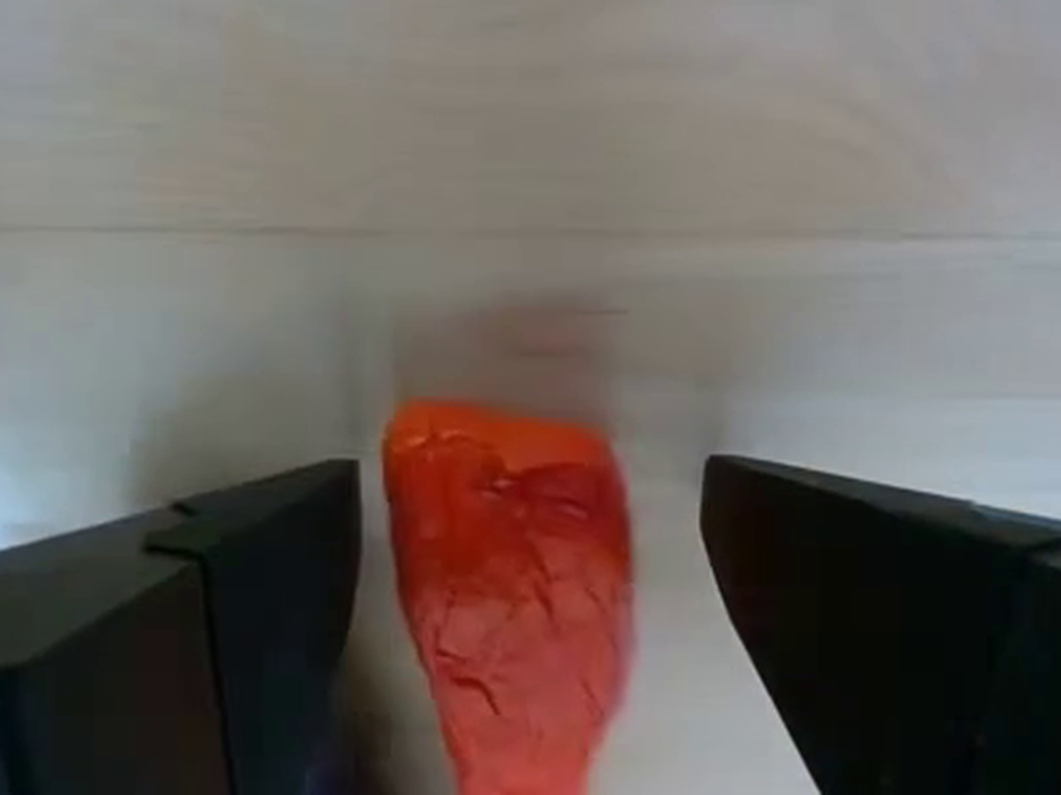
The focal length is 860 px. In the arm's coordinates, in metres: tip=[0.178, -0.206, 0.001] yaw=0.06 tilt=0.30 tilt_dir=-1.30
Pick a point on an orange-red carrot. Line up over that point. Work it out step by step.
Orange-red carrot: pixel (506, 596)
Going straight down, the gripper lands at: (520, 502)
Offset right in the image ≈ -0.002 m
Offset up in the image ≈ -0.005 m
Image right, in the arm's axes = (cos(yaw), sin(yaw)) = (cos(0.06), sin(0.06)) = (0.998, 0.060)
Image up, in the arm's axes = (-sin(yaw), cos(yaw)) = (-0.060, 0.998)
Move = offset right × image right + offset up × image up = -0.002 × (0.998, 0.060) + (-0.005) × (-0.060, 0.998) = (-0.002, -0.005) m
Target = tip + move = (0.178, -0.206) + (-0.002, -0.005) = (0.176, -0.211) m
Length of the move = √((-0.002)² + (-0.005)²) = 0.005 m
Lined up before moving (within 0.02 m)? 0.005 < 0.02, so yes
